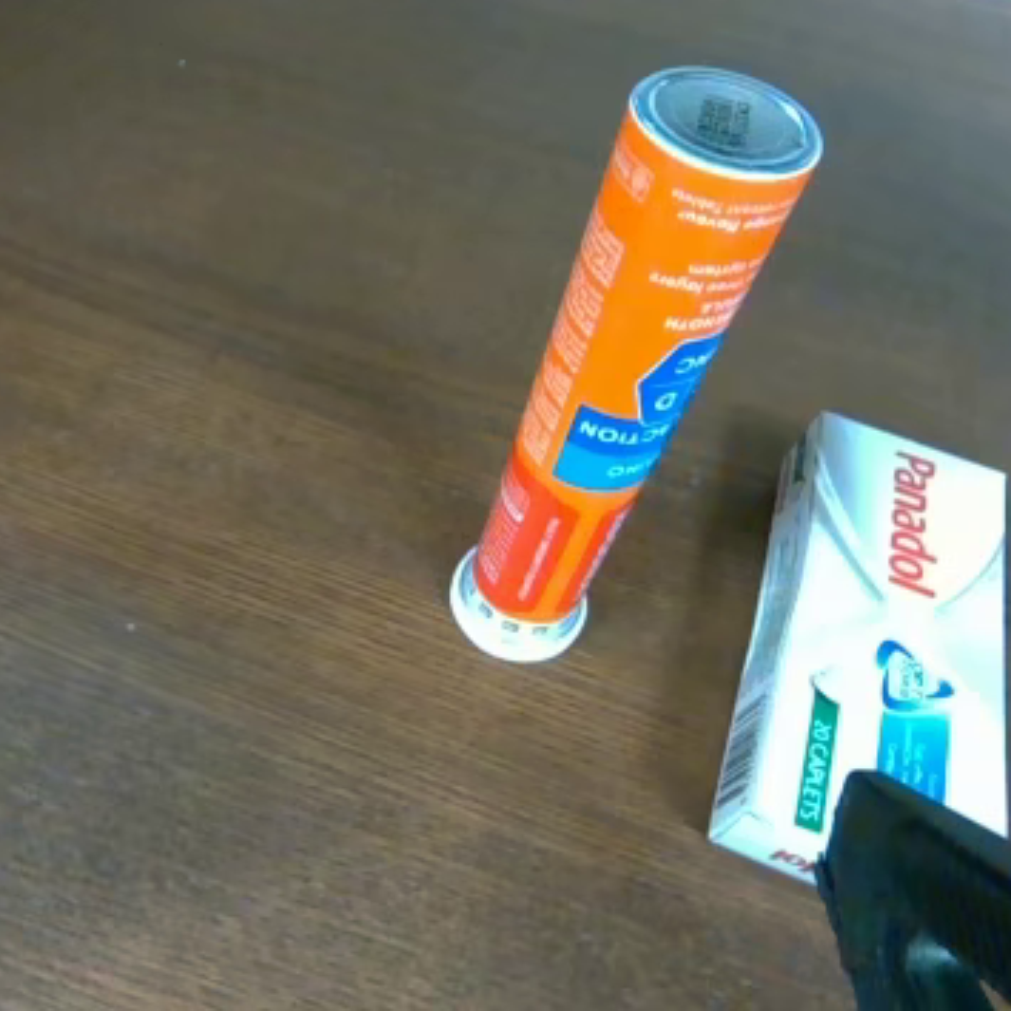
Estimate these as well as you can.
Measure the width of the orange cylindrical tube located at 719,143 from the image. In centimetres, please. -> 2.7 cm.
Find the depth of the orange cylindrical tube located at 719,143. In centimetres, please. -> 13.0 cm.
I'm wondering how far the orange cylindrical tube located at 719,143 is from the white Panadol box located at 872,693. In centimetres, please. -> 13.4 cm.
